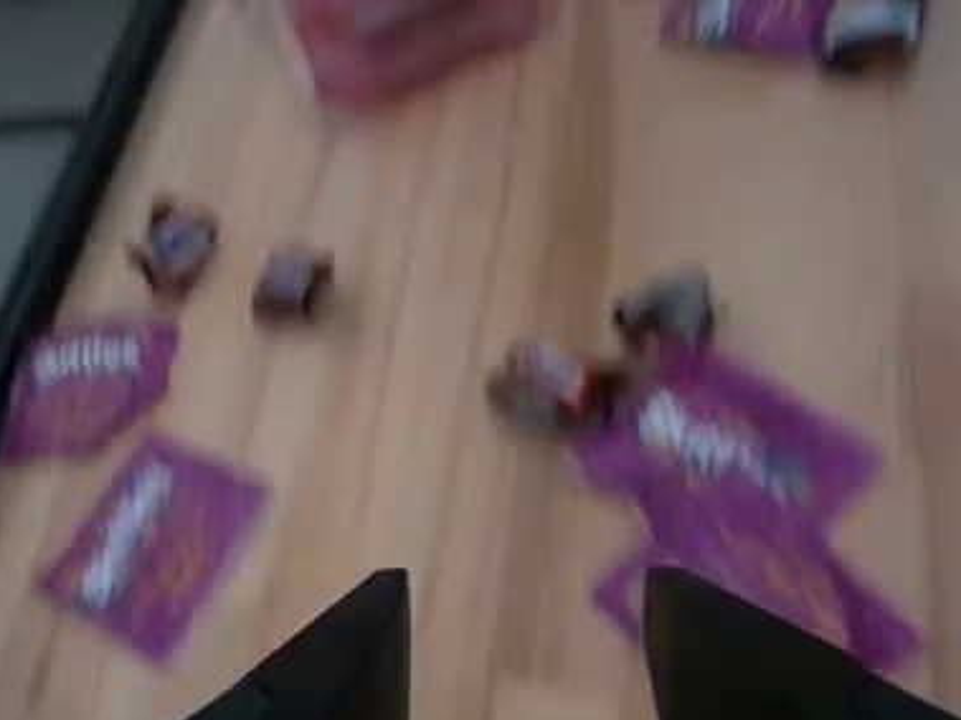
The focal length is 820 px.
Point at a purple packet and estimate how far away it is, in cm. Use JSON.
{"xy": [163, 533], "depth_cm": 33.9}
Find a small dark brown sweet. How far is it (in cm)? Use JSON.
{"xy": [297, 275], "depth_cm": 35.2}
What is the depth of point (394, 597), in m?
0.10
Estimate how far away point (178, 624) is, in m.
0.32
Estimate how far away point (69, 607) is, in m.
0.34
